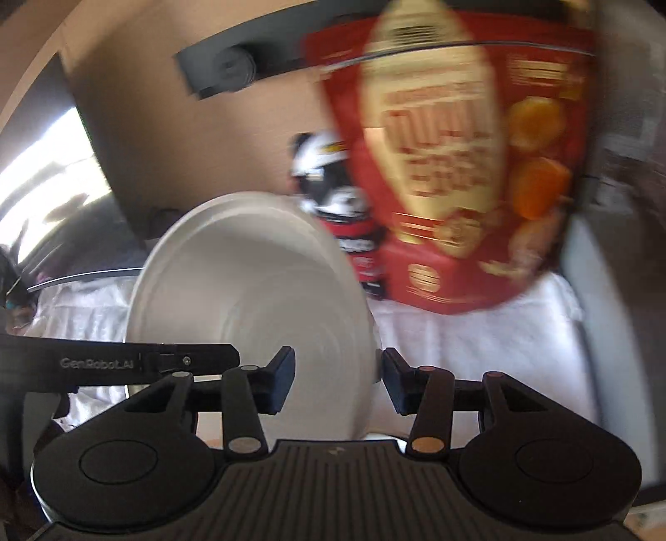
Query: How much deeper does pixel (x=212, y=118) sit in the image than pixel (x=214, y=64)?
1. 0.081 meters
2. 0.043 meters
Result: 1. 0.081 meters
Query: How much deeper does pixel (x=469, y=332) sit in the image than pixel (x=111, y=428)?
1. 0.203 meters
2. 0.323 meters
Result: 2. 0.323 meters
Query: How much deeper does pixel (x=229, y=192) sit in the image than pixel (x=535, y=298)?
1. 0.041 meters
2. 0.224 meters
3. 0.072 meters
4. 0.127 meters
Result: 4. 0.127 meters
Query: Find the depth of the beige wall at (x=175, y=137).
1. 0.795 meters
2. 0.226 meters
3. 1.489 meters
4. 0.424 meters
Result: 4. 0.424 meters
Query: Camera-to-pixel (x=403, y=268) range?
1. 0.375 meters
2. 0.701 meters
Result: 1. 0.375 meters
